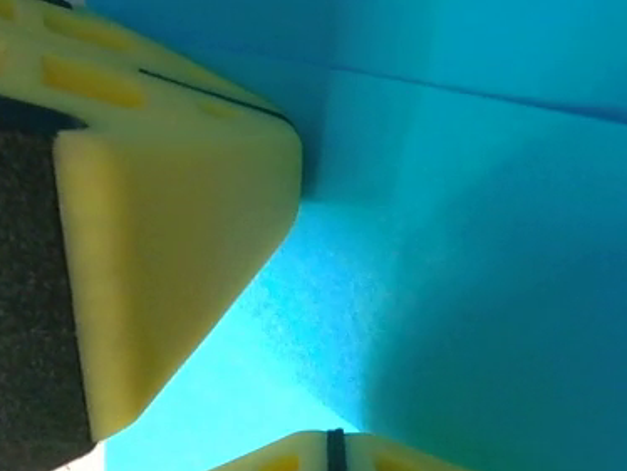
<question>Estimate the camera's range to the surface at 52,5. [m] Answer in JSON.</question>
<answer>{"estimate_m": 0.085}</answer>
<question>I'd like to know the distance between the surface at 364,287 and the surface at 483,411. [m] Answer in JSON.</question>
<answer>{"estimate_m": 0.024}</answer>
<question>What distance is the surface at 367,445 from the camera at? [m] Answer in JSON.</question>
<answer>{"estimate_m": 0.084}</answer>
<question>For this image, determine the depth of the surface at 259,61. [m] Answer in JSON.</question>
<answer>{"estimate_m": 0.092}</answer>
